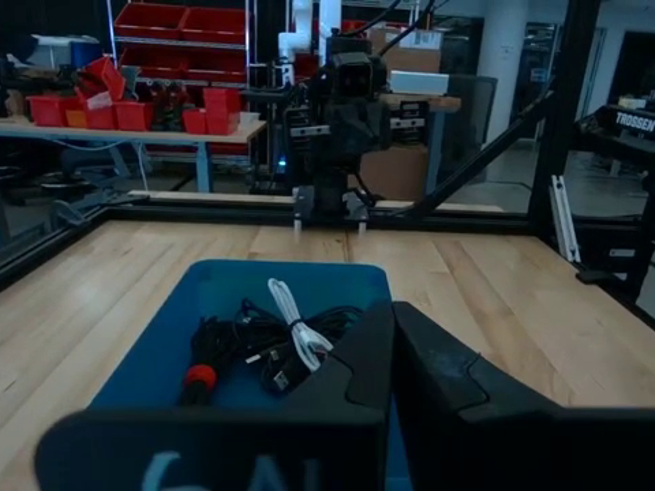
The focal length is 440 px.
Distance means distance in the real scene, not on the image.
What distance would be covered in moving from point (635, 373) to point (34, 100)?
2616mm

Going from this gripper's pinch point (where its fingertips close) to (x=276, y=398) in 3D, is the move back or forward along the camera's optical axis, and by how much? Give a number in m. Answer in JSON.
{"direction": "forward", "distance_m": 0.248}

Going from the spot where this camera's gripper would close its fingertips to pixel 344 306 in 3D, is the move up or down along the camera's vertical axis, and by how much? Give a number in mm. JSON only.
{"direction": "down", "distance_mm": 38}

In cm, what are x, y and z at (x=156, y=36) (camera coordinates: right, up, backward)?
(-151.4, 185.9, -402.6)

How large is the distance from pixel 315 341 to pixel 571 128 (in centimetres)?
59.4

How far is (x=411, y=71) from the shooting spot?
100.27 inches

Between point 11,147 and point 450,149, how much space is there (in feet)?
10.86

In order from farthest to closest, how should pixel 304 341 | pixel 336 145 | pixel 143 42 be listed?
pixel 143 42 > pixel 336 145 > pixel 304 341

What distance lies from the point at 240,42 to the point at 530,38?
2.93 m

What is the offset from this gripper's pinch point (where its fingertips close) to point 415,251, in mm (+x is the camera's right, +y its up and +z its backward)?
(119, 11, -568)

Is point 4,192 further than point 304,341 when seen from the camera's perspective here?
Yes

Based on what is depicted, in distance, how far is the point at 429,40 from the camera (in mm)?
2562

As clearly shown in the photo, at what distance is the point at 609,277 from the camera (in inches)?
23.14

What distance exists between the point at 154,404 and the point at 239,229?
1.454 feet

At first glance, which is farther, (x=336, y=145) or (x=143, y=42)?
(x=143, y=42)

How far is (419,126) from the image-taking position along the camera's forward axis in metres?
0.57

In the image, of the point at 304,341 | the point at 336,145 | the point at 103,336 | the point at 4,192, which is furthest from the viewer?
the point at 4,192

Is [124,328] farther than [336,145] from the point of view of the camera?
No

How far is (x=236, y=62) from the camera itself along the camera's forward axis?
4067mm

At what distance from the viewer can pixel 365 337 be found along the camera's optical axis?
0.08 m

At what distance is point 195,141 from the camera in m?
2.16

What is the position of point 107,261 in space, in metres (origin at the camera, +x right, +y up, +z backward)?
(-0.291, -0.021, -0.603)

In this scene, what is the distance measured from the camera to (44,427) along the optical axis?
1.069 ft

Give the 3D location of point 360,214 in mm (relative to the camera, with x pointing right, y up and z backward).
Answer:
(58, 52, -755)

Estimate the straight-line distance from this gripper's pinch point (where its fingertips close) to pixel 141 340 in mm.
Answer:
258

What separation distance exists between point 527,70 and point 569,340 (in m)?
4.89

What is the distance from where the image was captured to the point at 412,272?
602 millimetres
